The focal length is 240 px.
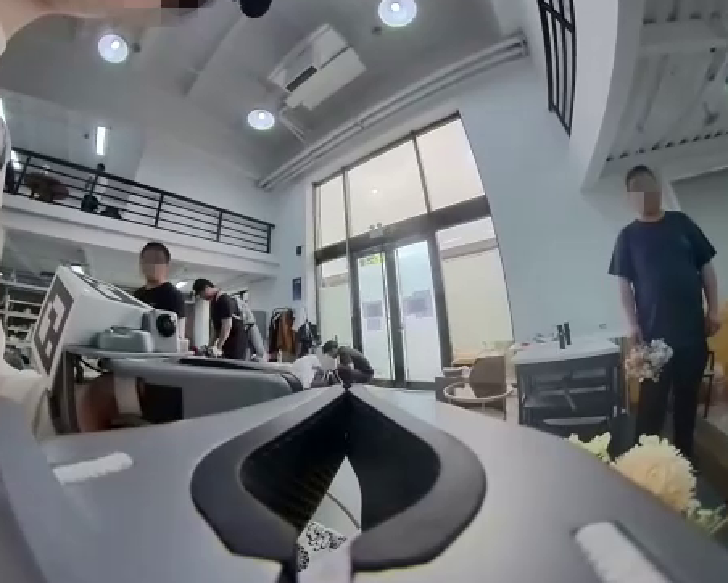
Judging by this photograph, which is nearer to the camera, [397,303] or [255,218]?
[397,303]

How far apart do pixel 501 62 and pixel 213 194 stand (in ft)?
19.392

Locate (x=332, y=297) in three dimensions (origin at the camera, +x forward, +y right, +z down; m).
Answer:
(4.814, -0.623, 0.116)

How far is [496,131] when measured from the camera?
2.844 meters

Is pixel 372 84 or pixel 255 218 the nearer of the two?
pixel 372 84

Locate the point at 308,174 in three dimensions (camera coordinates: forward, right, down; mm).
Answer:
(5160, -1278, -2692)

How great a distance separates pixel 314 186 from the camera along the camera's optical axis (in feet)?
17.646

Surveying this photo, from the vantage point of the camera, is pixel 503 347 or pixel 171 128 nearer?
pixel 503 347

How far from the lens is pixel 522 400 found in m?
1.468

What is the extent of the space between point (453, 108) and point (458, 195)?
1.594 meters

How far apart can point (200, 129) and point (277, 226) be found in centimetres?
291.2

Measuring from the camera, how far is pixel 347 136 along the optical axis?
4.154 meters

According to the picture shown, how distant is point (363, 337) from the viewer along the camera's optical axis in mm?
4323

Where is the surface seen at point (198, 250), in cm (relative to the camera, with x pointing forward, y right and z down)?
(409.0, -317.9, -74.8)

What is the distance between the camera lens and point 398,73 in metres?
3.501

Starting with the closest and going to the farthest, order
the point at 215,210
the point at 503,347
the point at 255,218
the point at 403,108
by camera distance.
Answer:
the point at 503,347
the point at 403,108
the point at 215,210
the point at 255,218

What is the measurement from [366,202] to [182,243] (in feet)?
11.730

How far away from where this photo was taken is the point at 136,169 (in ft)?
10.590

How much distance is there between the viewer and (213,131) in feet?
14.044

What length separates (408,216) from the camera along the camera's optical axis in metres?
3.942

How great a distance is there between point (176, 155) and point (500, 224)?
6058mm

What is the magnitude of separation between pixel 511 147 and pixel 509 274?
176.4 centimetres

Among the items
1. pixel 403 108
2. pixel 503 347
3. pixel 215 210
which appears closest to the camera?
pixel 503 347
